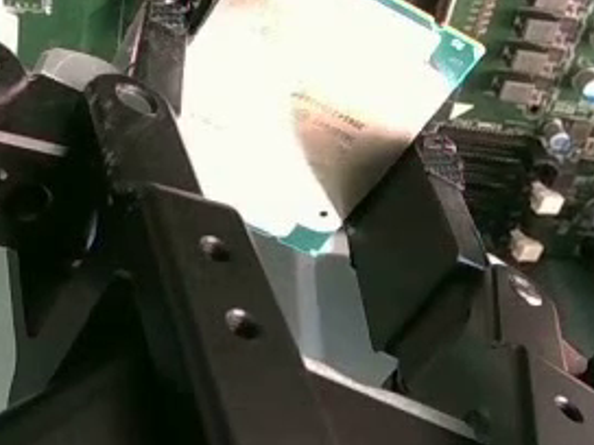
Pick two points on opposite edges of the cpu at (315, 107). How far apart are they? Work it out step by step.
Actual size ≈ 4.2 cm
Opposite edges: (187, 38), (400, 153)
Size in the image = √((400 − 187)² + (153 − 38)²) = 242 px
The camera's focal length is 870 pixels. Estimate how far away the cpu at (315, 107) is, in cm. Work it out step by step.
Distance = focal length × actual size / size in the image = 870 × 4.2 / 242 = 15.1 cm
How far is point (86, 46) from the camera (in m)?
0.266
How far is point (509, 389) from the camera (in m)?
0.095
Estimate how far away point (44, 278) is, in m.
0.112
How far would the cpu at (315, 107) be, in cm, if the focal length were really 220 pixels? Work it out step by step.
Distance = focal length × actual size / size in the image = 220 × 4.2 / 242 = 3.8 cm
